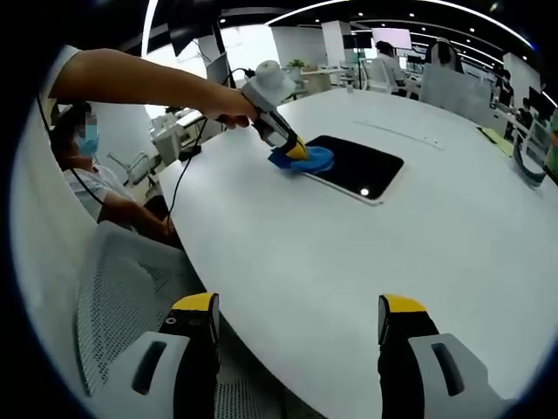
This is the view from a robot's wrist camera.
> Is it the case that the table at (350, 280) is closer to the camera than the cloth at (306, 164)? Write 1 for yes and 0 for no.
1
> Is it the case that point (154, 307) is closer to the camera than point (258, 218)? Write 1 for yes and 0 for no.
1
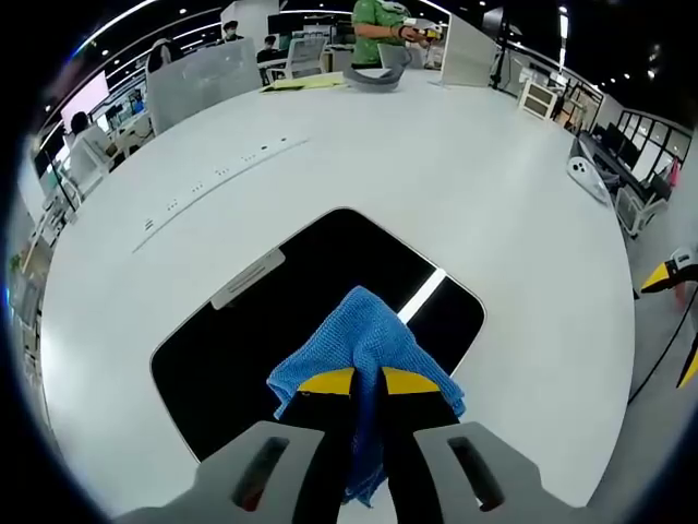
> Is it the case that the small pale tag at (249, 278) is closer to the camera than point (377, 376)? Write 1 for yes and 0 for no.
0
> Is it the case that point (383, 192) is closer to the camera than the blue cloth at (360, 333)? Write 1 for yes and 0 for no.
0
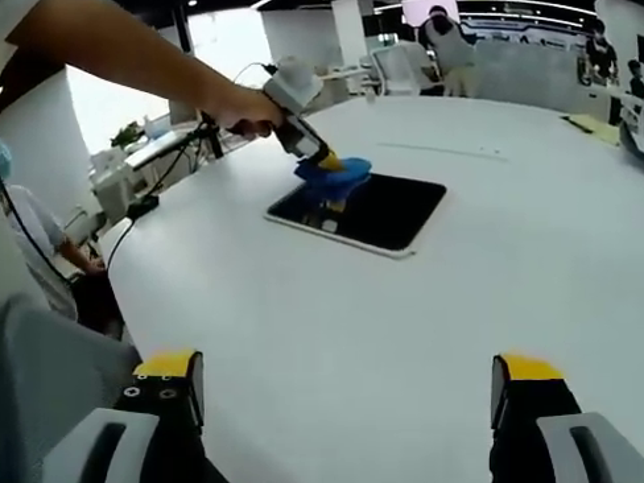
> Is it the case that the blue cloth at (338, 170) is closer to the camera than point (463, 73)? Write 1 for yes and 0 for no.
1
> Is it the case that point (395, 271) is closer to the camera than point (308, 45)? Write 1 for yes and 0 for no.
1
